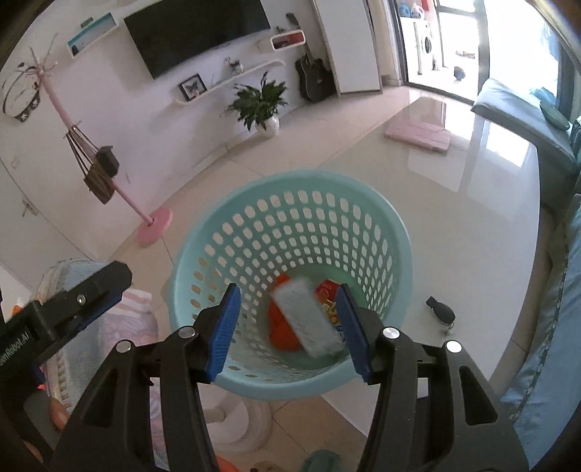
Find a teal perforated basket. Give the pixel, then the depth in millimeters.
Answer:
[291,182], 298 millimeters

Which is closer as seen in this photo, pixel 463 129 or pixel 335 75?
pixel 463 129

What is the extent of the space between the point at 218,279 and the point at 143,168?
159.1 cm

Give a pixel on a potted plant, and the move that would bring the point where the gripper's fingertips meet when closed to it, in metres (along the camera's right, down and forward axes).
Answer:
(261, 105), offset (-0.207, -0.992, 1.307)

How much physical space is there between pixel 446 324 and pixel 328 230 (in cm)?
28.7

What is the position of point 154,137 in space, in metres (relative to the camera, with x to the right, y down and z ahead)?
(-1.004, -0.731, 1.321)

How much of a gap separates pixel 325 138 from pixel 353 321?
5.320 feet

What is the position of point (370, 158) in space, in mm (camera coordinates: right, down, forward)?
(248, -240, 629)

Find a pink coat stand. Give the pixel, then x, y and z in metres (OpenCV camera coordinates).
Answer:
(153,225), at (-1.037, -0.077, 1.464)

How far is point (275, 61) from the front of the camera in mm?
1507

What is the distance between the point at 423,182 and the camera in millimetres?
518

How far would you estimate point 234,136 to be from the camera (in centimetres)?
174.6

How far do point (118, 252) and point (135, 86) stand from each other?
1.337 meters

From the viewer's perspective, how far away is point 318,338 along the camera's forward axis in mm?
316

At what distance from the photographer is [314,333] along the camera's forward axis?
319 millimetres

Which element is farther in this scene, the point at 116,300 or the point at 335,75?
the point at 335,75

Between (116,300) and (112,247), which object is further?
(112,247)

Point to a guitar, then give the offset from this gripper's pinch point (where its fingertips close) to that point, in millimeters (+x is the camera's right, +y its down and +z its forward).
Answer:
(314, 82), offset (239, -1537, 1672)

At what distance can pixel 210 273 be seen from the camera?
11.45 inches

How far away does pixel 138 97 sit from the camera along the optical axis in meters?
1.066

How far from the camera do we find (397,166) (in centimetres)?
57.7

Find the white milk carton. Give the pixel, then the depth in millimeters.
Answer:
[309, 323], 323 millimeters

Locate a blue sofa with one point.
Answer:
(556, 298)
